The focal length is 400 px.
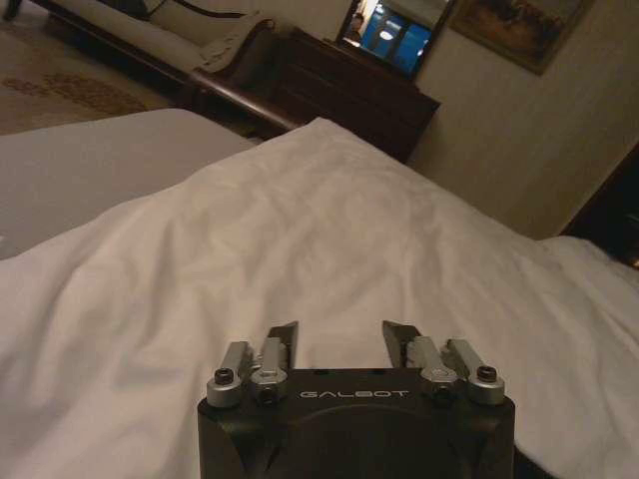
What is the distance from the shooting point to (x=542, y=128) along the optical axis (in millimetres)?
3079

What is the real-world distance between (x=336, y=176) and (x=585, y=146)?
298.3 centimetres

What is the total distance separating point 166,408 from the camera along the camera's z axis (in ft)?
0.933

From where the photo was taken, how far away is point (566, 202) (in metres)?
3.263

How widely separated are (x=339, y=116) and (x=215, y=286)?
102.55 inches

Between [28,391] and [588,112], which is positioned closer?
[28,391]

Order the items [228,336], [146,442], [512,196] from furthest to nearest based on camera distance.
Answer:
[512,196]
[228,336]
[146,442]

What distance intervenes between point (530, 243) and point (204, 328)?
4.710 ft

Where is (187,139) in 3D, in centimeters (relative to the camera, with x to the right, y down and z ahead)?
(-42.3, -33.6, 123.6)

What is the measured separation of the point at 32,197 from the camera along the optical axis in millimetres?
683

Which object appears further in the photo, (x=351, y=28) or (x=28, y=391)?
(x=351, y=28)

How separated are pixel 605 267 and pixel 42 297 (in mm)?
1509

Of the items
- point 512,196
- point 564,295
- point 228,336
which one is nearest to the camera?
point 228,336

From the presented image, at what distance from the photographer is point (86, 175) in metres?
0.816

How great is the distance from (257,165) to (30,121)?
5.126ft

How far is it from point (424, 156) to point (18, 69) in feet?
9.174

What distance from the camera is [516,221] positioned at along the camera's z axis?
3392mm

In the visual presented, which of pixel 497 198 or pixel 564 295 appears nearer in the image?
pixel 564 295

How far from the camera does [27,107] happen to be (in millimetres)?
1858

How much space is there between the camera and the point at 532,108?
3.038 metres

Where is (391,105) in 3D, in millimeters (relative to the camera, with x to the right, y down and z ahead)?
(492, -984, 2751)

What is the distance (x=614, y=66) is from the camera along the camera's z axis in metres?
2.846

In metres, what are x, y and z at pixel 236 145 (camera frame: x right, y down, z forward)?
(-0.304, -0.358, 1.400)
